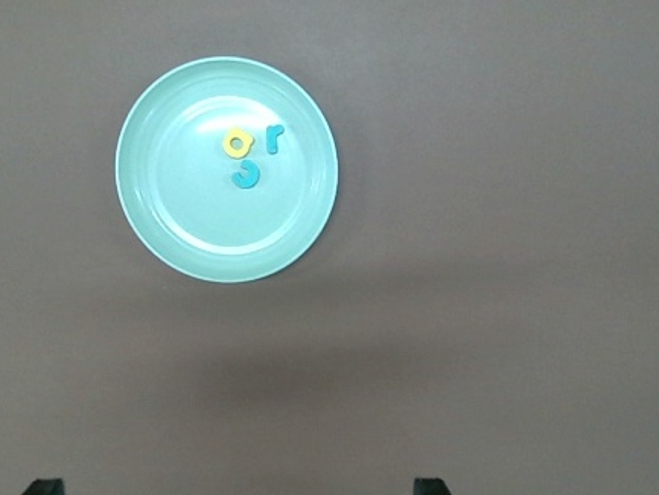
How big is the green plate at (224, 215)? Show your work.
Actual span ≈ 19.7 cm
Opposite edges: (147, 90), (306, 249)
Span in pixels = √((306 - 147)² + (249 - 90)²) = 225 px
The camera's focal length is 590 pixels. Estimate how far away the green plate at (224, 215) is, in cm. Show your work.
Distance from the camera = focal length × actual span / span in pixels = 590 × 19.7 / 225 = 51.7 cm
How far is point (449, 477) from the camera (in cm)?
58.9
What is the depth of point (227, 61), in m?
0.502
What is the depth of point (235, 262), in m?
0.543
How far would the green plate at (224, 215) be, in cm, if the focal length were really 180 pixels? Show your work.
Distance from the camera = focal length × actual span / span in pixels = 180 × 19.7 / 225 = 15.8 cm
